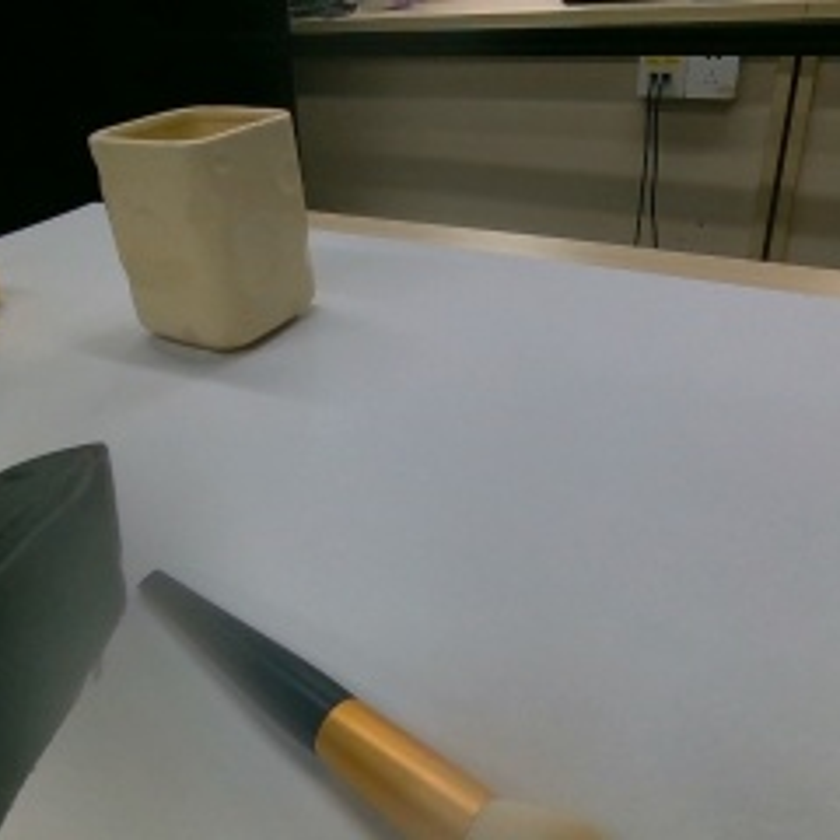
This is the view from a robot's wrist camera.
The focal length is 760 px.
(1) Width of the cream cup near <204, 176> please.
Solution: about 9.5 centimetres
